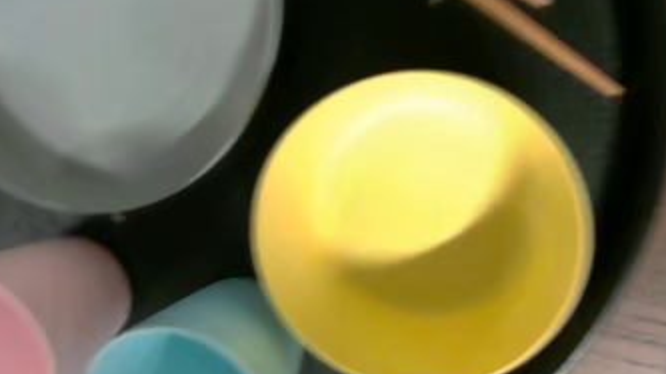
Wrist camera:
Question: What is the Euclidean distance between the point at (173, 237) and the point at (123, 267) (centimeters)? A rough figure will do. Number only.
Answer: 3

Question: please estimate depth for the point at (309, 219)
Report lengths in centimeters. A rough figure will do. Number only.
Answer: 27

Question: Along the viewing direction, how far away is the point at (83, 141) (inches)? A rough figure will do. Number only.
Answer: 12

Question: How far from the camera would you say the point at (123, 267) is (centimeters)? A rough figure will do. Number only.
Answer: 31

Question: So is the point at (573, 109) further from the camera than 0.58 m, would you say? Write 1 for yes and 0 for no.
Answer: 0

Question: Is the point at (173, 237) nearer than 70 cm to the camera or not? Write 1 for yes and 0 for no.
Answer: 1

